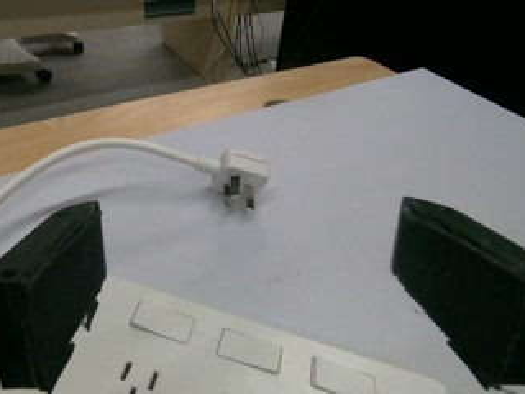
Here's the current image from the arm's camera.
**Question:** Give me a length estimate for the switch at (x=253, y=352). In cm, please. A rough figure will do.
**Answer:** 3cm

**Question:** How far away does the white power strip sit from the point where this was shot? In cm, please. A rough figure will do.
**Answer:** 16cm

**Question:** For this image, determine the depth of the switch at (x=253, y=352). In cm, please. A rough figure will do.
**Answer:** 17cm

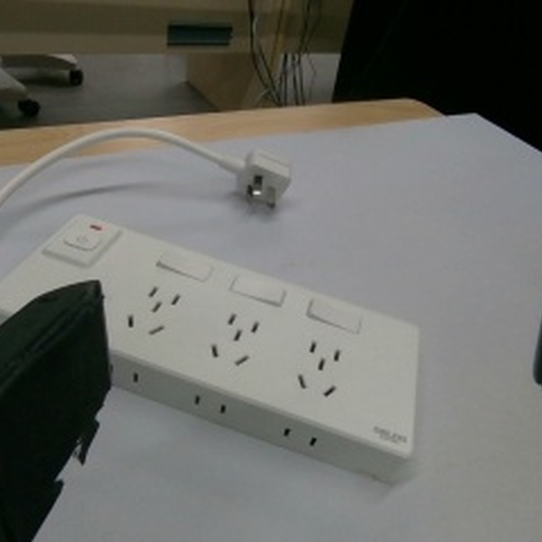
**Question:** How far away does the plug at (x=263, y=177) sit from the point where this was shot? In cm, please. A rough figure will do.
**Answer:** 36cm

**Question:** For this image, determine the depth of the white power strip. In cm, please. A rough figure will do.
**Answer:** 24cm

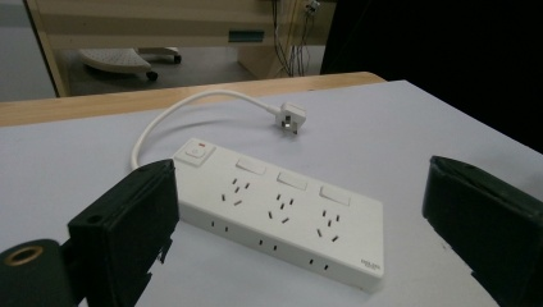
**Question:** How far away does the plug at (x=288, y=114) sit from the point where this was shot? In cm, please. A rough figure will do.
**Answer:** 37cm

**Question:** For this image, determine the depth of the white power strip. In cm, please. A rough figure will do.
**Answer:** 24cm

